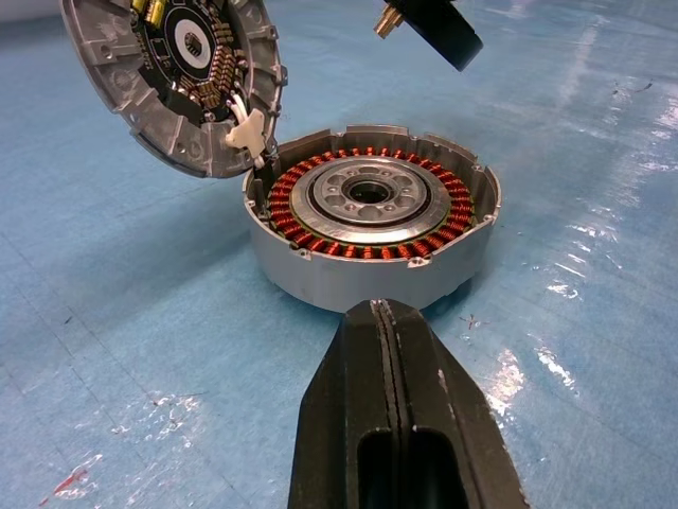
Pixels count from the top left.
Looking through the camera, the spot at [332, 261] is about 0.12m away.
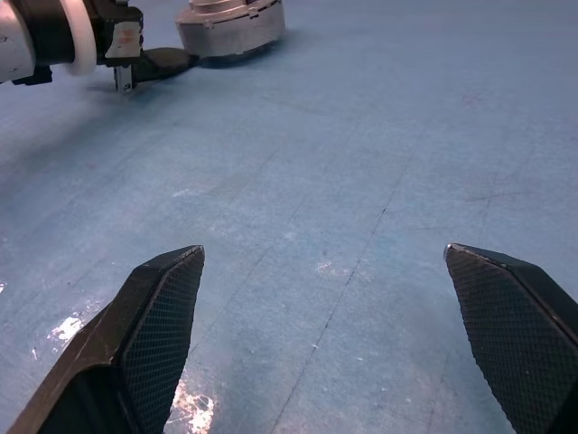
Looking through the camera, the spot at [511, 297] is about 0.07m away.
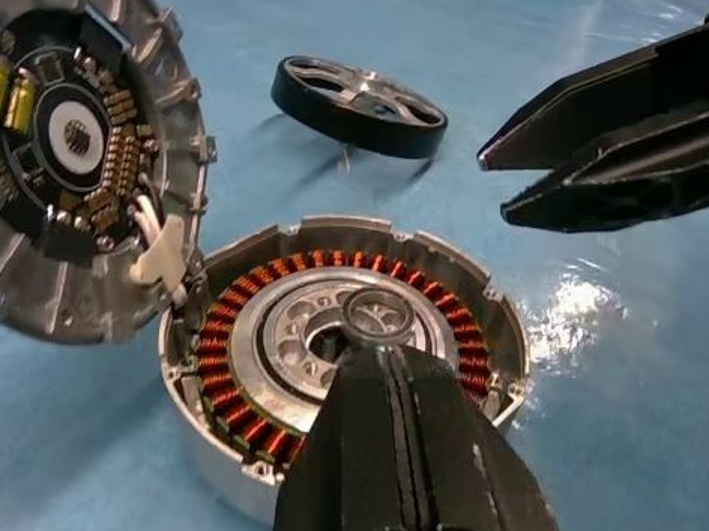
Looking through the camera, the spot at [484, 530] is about 0.06m away.
